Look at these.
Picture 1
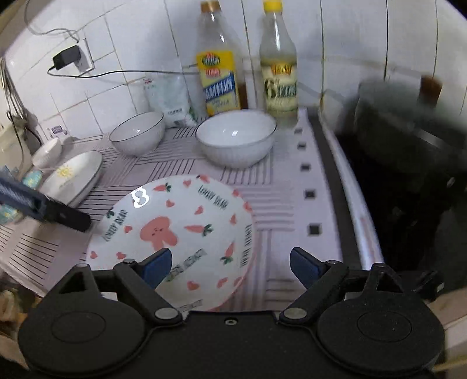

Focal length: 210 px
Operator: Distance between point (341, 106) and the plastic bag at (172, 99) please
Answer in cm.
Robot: 37.5 cm
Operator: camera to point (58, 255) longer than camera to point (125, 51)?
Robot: No
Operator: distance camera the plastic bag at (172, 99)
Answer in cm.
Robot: 40.7 cm
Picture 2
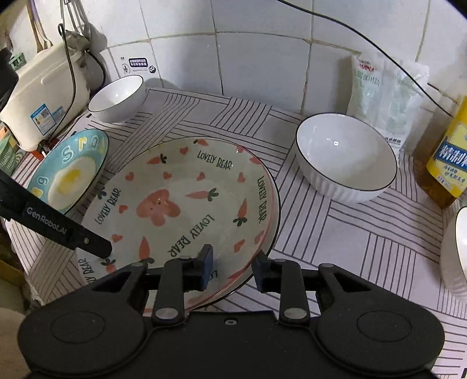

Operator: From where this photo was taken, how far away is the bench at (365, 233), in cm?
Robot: 20.8 cm
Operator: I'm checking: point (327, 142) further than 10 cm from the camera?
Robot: Yes
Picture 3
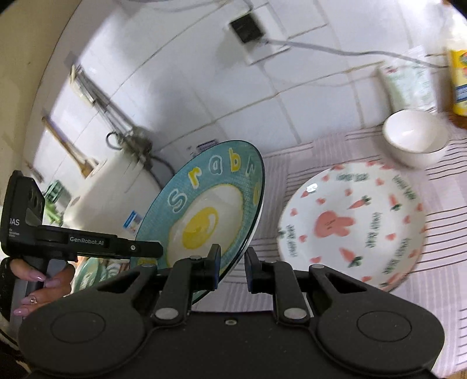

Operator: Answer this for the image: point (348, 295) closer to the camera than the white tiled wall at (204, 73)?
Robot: Yes
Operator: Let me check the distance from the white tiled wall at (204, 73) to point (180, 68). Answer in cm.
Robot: 5.3 cm
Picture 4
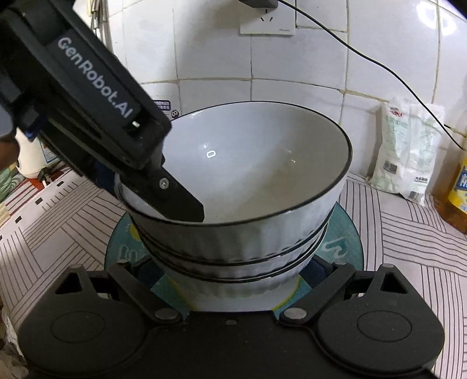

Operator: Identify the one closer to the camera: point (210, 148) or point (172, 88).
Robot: Point (210, 148)
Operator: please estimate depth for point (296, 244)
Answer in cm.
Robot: 7.5 cm
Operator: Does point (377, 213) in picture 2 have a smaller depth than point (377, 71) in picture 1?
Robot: Yes
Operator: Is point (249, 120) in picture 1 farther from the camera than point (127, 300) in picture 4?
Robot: Yes
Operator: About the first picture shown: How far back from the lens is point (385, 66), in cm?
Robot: 31.2 cm
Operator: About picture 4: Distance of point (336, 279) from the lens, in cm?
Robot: 7.1 cm
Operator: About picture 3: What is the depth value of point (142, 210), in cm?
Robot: 49.0 cm
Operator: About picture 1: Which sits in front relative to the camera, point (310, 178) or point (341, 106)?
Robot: Point (310, 178)
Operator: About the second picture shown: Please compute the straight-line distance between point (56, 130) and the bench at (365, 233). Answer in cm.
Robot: 63.4 cm
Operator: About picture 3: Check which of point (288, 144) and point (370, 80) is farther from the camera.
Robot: Point (288, 144)
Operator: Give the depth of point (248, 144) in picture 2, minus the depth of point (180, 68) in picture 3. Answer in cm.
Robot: -8.0 cm
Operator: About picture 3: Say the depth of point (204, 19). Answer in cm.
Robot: 28.0 cm
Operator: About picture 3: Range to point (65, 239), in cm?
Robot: 16.1 cm
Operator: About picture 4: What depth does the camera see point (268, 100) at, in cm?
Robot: 32.7 cm
